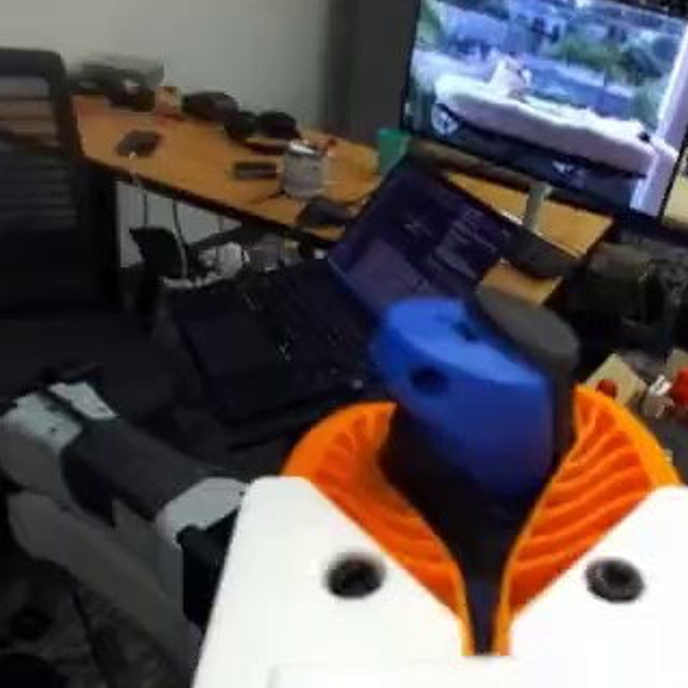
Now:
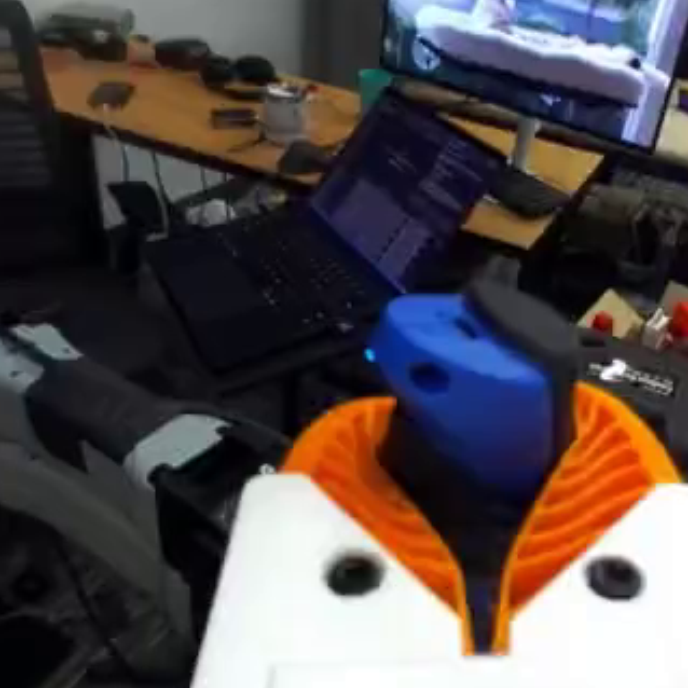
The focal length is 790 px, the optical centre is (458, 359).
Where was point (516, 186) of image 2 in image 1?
[527, 248]
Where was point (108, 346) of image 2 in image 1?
[124, 391]
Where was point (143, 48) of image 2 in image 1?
[170, 99]
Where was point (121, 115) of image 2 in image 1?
[147, 164]
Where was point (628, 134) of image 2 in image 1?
[636, 203]
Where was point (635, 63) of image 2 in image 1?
[645, 137]
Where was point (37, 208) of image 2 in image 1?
[60, 249]
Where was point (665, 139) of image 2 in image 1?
[672, 205]
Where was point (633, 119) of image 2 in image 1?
[641, 189]
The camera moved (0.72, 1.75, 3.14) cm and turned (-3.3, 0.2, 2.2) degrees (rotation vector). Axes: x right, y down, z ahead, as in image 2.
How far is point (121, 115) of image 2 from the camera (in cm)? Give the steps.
Match in image 1: (147, 164)
Lens distortion: small
With the camera's turn undone = (147, 164) rotated by (3.3, -0.2, -2.2) degrees = (131, 127)
Shift in y = 127 - 115 = 12 px
Pixels from centre = 127 - 359 = -232 px
Depth = (focal length · move down - pixels from centre · move ahead) / shift = (790 · 1.75 - (-232) · 3.14) / 12 = (1382.5 - (-728.48)) / 12 = 2110.98 / 12 = 175.9 cm
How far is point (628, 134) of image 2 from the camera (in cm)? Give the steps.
Match in image 1: (636, 203)
Lens distortion: small
With the camera's turn undone = (636, 203) rotated by (3.3, -0.2, -2.2) degrees = (628, 148)
Shift in y = 148 - 134 = 14 px
Pixels from centre = 148 - 359 = -211 px
Depth = (focal length · move down - pixels from centre · move ahead) / shift = (790 · 1.75 - (-211) · 3.14) / 14 = (1382.5 - (-662.54)) / 14 = 2045.04 / 14 = 146.1 cm
